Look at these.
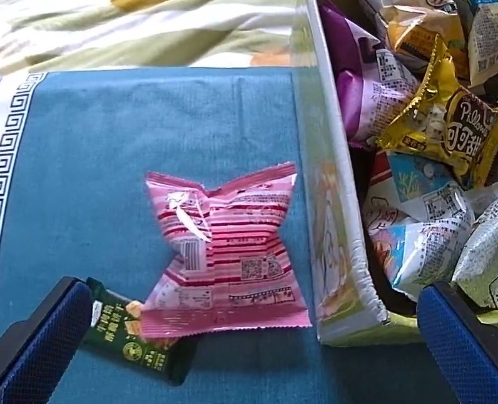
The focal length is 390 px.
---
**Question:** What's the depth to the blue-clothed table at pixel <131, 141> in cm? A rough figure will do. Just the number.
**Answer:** 34

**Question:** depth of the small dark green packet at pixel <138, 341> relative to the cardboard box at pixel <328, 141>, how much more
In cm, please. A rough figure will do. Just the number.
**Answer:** 5

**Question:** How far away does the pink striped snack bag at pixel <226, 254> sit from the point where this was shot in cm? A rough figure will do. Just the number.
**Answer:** 25

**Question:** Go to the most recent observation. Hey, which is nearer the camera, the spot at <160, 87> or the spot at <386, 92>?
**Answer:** spot at <386, 92>

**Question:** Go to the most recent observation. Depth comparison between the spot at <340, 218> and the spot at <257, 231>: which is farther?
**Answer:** spot at <257, 231>

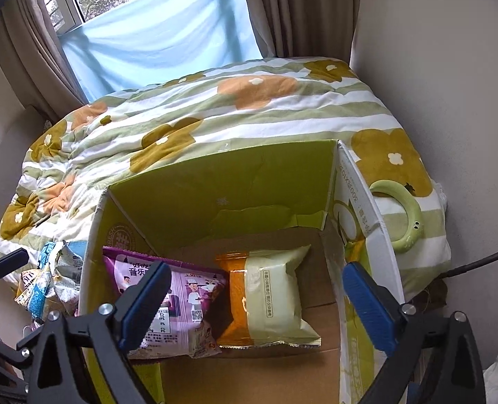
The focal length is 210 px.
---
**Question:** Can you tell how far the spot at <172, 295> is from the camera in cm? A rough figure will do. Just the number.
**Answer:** 16

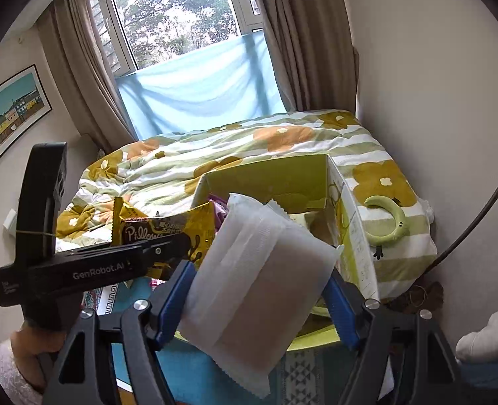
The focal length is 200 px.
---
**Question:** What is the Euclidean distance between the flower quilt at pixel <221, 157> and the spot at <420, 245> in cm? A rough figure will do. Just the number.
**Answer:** 92

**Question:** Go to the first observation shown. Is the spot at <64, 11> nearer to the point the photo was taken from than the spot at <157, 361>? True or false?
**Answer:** false

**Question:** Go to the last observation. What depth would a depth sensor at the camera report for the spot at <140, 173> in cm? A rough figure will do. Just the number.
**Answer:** 108

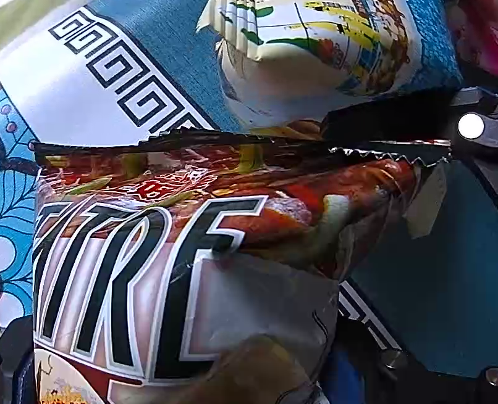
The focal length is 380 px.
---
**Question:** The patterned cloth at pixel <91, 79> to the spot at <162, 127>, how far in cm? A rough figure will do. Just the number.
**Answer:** 4

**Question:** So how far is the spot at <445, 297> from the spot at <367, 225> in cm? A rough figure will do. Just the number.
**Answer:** 12

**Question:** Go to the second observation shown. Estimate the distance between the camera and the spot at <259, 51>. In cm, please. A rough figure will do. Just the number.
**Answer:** 106

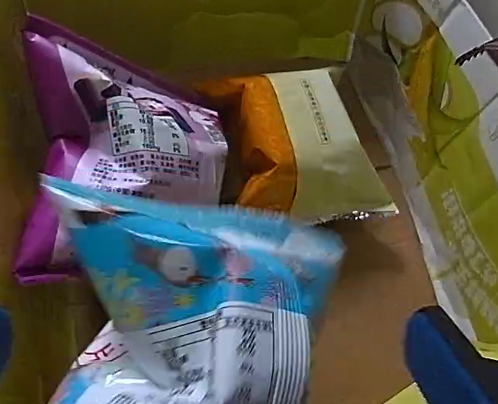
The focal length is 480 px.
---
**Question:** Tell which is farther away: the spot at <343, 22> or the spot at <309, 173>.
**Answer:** spot at <343, 22>

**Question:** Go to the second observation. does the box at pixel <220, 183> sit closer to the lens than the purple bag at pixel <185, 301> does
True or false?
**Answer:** false

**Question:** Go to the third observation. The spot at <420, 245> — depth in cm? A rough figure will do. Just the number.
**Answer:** 45

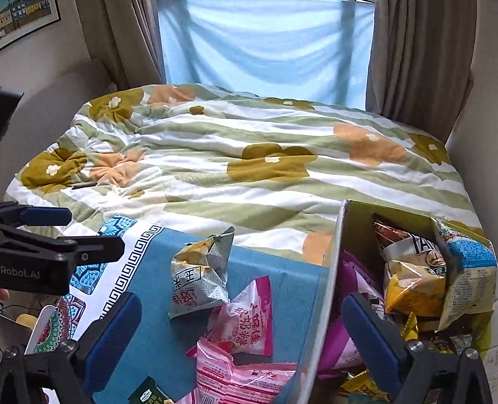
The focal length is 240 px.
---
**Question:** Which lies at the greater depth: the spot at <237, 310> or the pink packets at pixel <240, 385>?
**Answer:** spot at <237, 310>

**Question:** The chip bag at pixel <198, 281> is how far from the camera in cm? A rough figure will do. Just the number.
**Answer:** 24

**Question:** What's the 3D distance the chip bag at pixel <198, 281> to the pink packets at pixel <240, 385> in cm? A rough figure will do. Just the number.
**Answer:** 12

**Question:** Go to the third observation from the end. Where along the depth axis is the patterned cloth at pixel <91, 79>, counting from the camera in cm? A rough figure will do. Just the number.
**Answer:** 15

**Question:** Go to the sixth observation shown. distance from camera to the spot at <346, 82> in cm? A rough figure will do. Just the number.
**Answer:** 117

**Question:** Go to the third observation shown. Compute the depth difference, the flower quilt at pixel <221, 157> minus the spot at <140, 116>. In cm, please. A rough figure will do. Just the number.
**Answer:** -45

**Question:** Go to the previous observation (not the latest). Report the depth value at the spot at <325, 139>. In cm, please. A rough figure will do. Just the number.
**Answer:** 25

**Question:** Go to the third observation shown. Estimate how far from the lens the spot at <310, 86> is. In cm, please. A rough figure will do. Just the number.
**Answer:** 118

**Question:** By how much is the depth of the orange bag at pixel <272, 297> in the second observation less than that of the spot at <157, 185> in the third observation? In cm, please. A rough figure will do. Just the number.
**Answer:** 83

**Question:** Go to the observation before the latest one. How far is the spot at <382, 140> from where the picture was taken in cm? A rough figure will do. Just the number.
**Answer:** 31

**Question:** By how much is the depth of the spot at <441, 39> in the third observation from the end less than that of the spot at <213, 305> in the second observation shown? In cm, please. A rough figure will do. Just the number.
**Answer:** 10

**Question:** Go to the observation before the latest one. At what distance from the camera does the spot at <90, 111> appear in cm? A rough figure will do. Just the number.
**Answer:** 19

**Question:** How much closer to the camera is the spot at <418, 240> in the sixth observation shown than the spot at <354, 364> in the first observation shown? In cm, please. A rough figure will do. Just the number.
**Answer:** 7

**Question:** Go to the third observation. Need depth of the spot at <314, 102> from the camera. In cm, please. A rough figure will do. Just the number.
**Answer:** 126

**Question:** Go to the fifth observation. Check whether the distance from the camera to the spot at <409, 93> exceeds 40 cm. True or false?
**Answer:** false

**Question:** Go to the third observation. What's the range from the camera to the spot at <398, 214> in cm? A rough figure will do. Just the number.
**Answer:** 52

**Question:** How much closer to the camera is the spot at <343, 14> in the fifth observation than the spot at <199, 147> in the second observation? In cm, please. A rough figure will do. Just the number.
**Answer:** 29

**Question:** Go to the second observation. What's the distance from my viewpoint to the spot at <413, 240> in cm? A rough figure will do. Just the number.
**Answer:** 37

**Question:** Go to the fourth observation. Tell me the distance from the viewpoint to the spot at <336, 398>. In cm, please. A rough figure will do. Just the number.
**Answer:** 8

